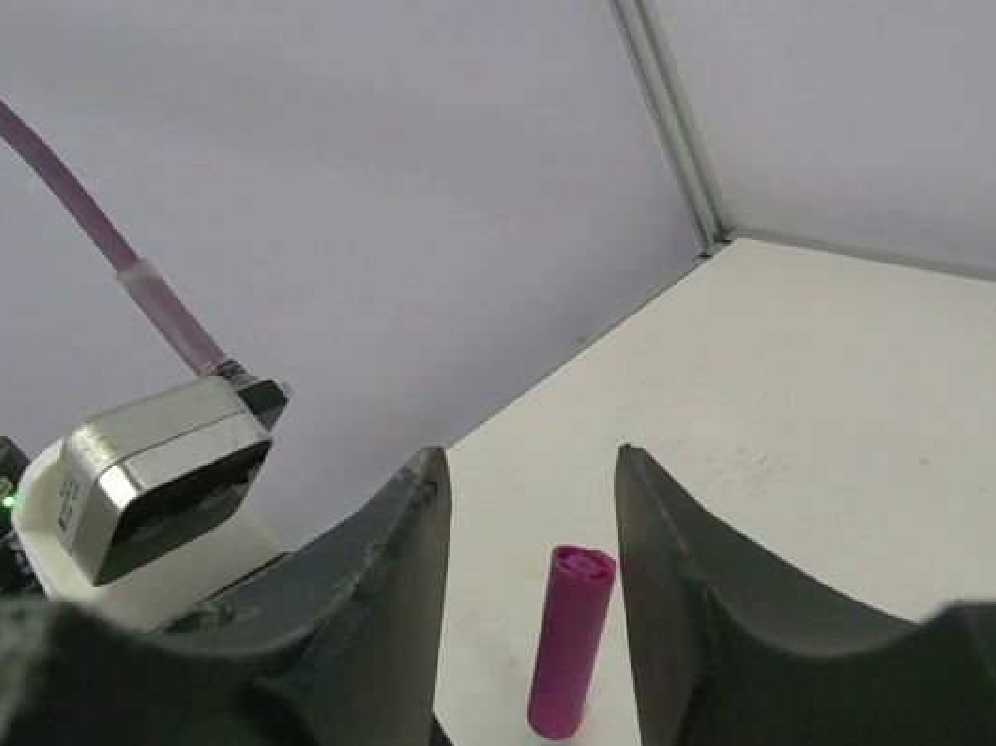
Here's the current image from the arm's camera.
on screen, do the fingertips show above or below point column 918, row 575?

The fingertips appear above point column 918, row 575 in the image.

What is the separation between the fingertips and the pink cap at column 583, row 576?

That's about 0.022m.

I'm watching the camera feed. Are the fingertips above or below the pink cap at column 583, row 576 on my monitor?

The fingertips appear above the pink cap at column 583, row 576 in the shot.

